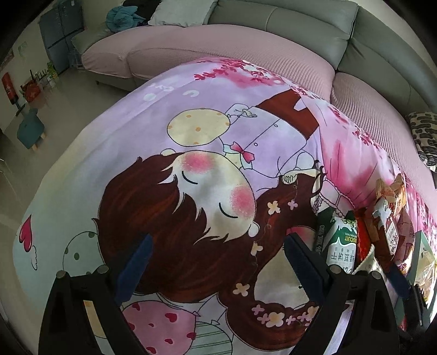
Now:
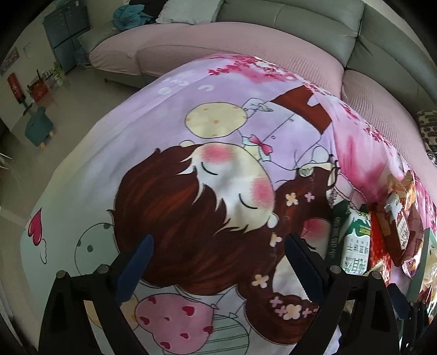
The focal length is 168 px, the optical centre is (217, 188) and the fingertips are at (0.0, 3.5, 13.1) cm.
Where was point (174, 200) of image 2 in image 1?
[155, 209]
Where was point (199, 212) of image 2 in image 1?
[179, 221]
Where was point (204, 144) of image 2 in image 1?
[185, 153]
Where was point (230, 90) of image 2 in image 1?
[215, 95]
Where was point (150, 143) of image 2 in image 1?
[133, 151]
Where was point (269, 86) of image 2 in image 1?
[255, 90]
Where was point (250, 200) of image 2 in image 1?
[231, 209]
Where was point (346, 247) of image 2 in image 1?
[330, 256]
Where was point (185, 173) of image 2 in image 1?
[166, 182]
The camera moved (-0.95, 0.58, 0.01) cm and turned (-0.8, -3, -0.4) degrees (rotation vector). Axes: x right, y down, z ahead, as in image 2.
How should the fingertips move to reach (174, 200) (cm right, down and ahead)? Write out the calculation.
Same point in image 1: (155, 209)
Lens distortion: small
Corrected for the turn = (155, 209) rotated by (0.8, 3, 0.4) degrees = (165, 206)
Disparity in x = 165 − 174 = -9 px, too small to triangulate
Depth by eye ≈ 13.7 cm
Right of the camera = (x − centre x) × depth ÷ focal length = (174 − 217) × 13.7 ÷ 168 = -3.5 cm
Down from the camera = (y − centre y) × depth ÷ focal length = (200 − 188) × 13.7 ÷ 168 = 1.0 cm
From the fingertips = (right, down, depth) − fingertips = (-3.5, 1.0, 13.7) − (0.0, 3.5, 13.1) = (-3.5, -2.5, 0.6) cm
Between the fingers? no
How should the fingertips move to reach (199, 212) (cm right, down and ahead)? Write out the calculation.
Same point in image 1: (179, 221)
Lens distortion: small
Corrected for the turn = (179, 221) rotated by (0.8, 3, 0.4) degrees = (188, 218)
Disparity in x = 188 − 199 = -11 px
Pixels from centre = 188 − 217 = -29 px
Depth = (focal length × move right − pixels from centre × move ahead) ÷ disparity = (168 × (-0.95) − (-29) × 0.01) ÷ (-11) = (-159.6 − (-0.29)) ÷ (-11) = -159.31 ÷ (-11) = 14.5 cm
Right of the camera = (x − centre x) × depth ÷ focal length = (199 − 217) × 14.5 ÷ 168 = -1.6 cm
Down from the camera = (y − centre y) × depth ÷ focal length = (212 − 188) × 14.5 ÷ 168 = 2.1 cm
From the fingertips = (right, down, depth) − fingertips = (-1.6, 2.1, 14.5) − (0.0, 3.5, 13.1) = (-1.6, -1.4, 1.4) cm
Between the fingers? no
